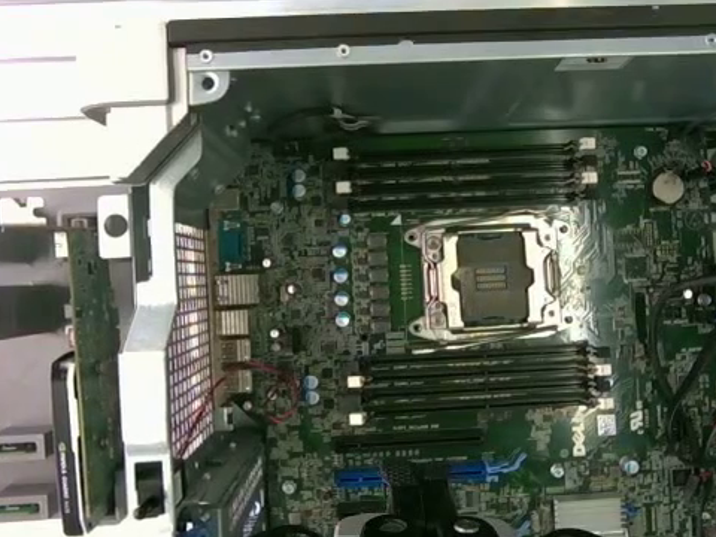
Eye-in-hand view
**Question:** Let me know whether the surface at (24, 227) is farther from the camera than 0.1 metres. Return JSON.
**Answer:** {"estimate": true}

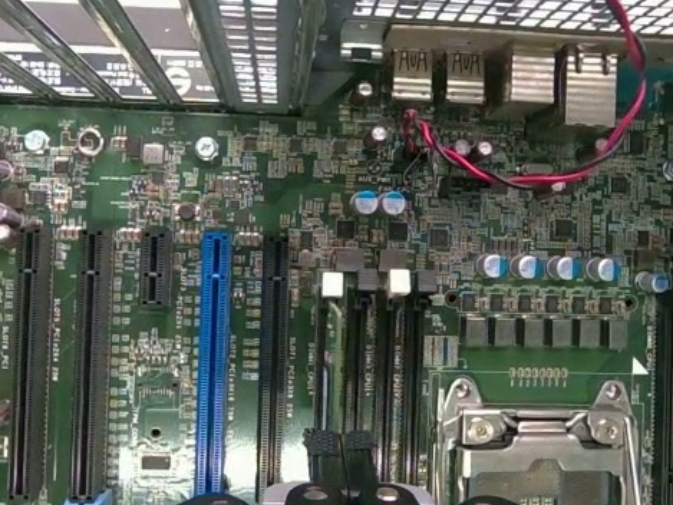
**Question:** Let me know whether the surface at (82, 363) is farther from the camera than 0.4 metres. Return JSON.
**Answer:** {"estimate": false}

